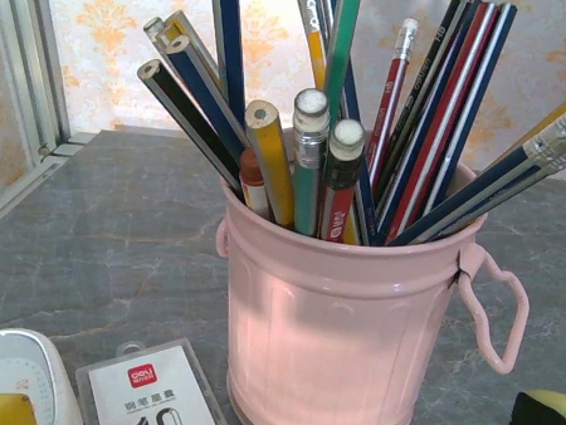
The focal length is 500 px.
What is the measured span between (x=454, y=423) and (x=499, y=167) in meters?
0.148

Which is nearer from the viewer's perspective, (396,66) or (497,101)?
(396,66)

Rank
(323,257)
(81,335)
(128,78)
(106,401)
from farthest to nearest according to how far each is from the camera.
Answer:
(128,78) > (81,335) > (106,401) > (323,257)

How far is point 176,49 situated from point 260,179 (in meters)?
0.044

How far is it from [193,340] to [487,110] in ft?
1.153

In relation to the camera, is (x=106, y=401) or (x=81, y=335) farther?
(x=81, y=335)

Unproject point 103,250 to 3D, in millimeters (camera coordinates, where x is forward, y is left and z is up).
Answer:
(324, 120, -26)

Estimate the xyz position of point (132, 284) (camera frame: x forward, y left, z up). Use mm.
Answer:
(296, 92, -44)

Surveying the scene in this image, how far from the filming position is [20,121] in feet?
1.558

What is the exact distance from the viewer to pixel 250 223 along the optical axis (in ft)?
0.521

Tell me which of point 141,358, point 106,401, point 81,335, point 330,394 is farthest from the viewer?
point 81,335

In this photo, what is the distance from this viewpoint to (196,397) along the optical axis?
0.705ft

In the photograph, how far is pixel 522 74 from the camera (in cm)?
44.7

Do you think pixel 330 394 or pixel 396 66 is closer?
pixel 330 394

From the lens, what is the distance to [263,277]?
0.166m

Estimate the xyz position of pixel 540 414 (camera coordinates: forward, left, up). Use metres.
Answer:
(0.084, -0.043, -0.034)

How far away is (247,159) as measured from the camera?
14.7 centimetres

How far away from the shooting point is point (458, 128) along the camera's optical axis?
0.188 meters

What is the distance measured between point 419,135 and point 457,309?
0.144 m

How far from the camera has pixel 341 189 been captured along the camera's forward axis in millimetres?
120

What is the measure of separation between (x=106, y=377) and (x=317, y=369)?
0.350 ft

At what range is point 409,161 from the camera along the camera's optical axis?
0.195 m

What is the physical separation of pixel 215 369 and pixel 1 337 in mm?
99
